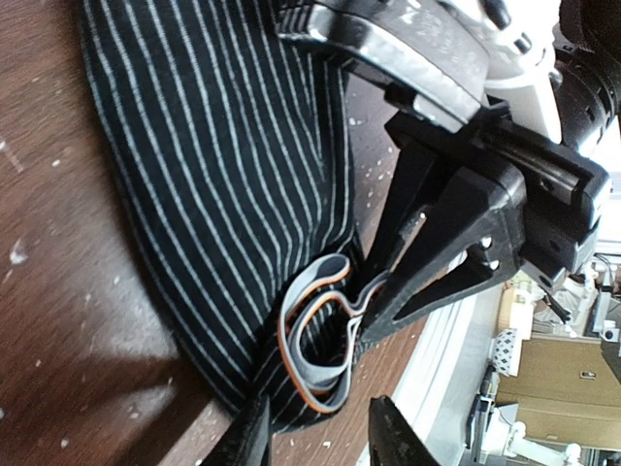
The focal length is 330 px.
<question>What move in the plane perpendicular to the gripper's axis makes the tool tip face the striped fabric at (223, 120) head-on?
A: left by 1.2 inches / up by 3.2 inches
B: left by 1.2 inches / down by 3.2 inches
C: right by 1.2 inches / down by 3.2 inches
D: right by 1.2 inches / up by 3.2 inches</question>
<answer>A</answer>
<question>How far ahead, along the approach direction, is the striped fabric from the gripper fingers?</question>
<answer>1.2 inches.</answer>
